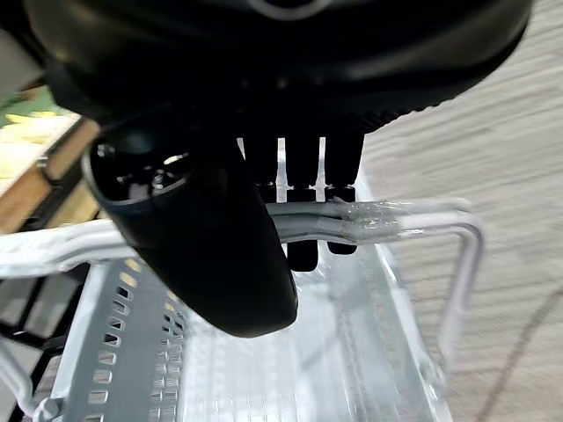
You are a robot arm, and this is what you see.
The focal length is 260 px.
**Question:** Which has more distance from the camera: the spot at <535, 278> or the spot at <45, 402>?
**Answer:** Looks like the spot at <535, 278>.

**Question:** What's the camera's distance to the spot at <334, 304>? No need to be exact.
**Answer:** Roughly 36 centimeters.

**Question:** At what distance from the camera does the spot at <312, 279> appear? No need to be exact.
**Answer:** Maybe 39 centimeters.

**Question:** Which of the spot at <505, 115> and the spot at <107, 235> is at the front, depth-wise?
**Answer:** The spot at <107, 235>, it seems.

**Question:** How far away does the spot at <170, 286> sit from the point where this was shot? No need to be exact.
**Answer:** That's 7 centimeters.

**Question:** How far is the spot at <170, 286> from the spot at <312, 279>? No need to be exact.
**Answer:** Around 34 centimeters.

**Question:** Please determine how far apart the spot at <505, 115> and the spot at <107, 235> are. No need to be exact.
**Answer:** ~136 centimeters

